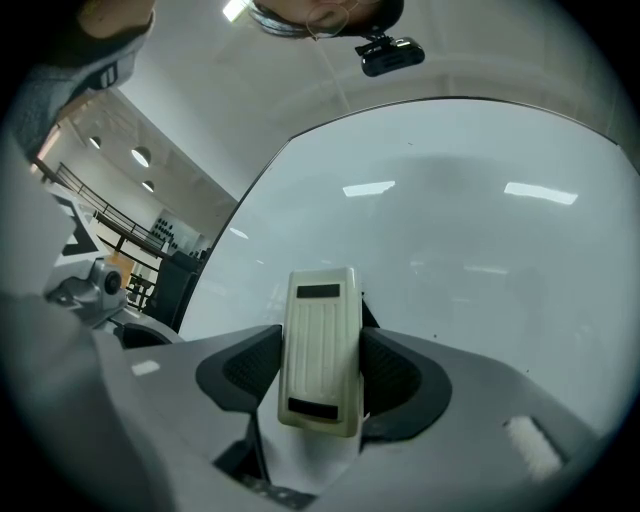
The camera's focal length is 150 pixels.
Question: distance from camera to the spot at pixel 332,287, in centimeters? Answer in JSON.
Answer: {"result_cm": 9.9}

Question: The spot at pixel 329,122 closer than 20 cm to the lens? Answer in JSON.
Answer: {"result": false}

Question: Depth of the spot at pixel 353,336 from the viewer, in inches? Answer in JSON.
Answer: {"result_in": 3.4}

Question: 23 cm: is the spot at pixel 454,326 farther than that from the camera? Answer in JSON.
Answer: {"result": false}

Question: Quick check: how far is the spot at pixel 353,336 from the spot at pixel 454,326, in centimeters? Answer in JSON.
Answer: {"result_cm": 8.8}

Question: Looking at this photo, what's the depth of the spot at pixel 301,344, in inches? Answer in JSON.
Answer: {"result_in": 3.5}

